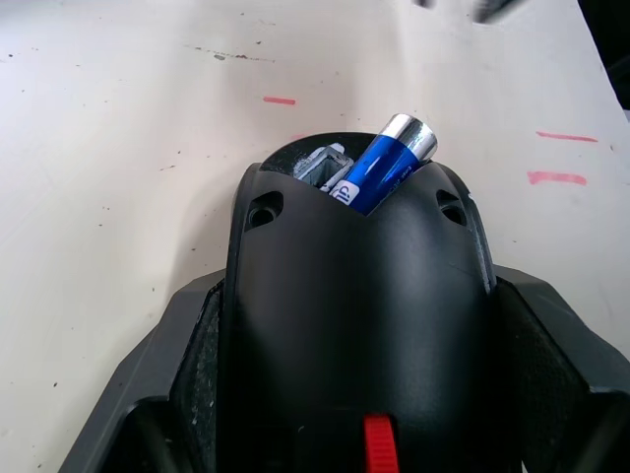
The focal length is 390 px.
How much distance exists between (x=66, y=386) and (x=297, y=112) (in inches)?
4.14

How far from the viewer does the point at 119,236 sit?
10.6 cm

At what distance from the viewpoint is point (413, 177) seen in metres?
0.094

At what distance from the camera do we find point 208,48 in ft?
0.490

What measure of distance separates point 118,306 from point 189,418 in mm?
47

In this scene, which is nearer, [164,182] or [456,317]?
[456,317]

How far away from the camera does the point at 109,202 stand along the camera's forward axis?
0.364 ft

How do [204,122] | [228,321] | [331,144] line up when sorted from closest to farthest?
[228,321], [331,144], [204,122]

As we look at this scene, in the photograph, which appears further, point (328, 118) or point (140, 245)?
point (328, 118)

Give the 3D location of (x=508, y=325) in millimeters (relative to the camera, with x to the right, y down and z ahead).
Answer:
(39, 18, 80)

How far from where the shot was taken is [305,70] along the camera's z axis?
5.80 inches

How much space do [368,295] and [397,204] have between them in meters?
0.022

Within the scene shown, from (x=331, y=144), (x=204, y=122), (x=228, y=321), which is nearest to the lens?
(x=228, y=321)

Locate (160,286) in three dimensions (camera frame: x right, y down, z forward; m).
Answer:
(-0.040, 0.012, 0.100)

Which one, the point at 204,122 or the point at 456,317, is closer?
the point at 456,317

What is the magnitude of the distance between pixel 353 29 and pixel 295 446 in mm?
154

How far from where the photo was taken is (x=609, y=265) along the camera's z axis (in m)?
0.115

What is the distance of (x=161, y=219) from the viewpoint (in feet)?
0.360

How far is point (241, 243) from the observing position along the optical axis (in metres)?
0.087

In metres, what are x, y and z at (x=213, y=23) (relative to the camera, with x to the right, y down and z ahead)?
(-0.042, -0.088, 0.156)

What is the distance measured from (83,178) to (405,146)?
9.3 cm

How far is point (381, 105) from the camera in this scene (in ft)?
0.464

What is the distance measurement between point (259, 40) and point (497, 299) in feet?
0.429
